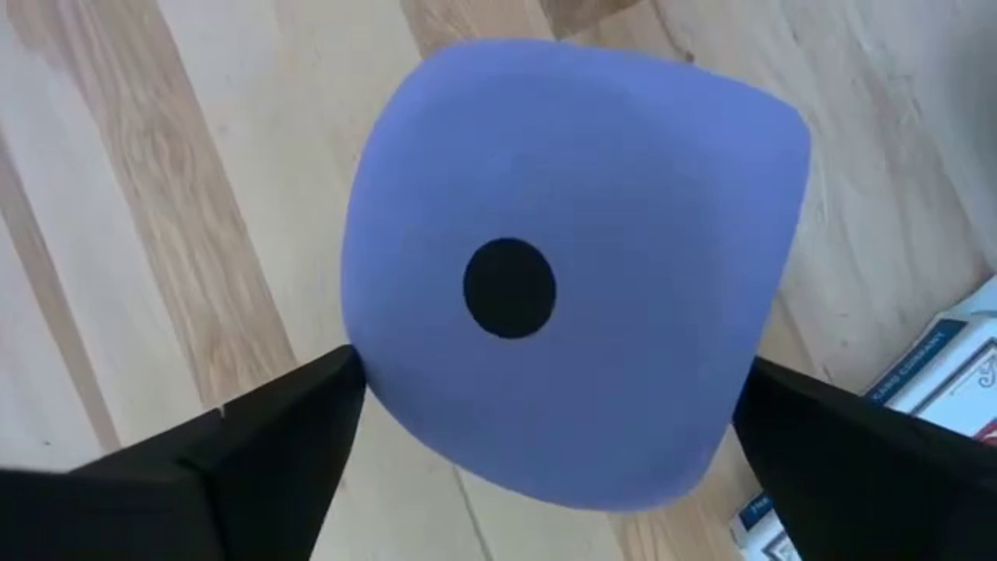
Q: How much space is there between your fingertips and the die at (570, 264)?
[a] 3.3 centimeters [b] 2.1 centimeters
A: [a] 3.3 centimeters
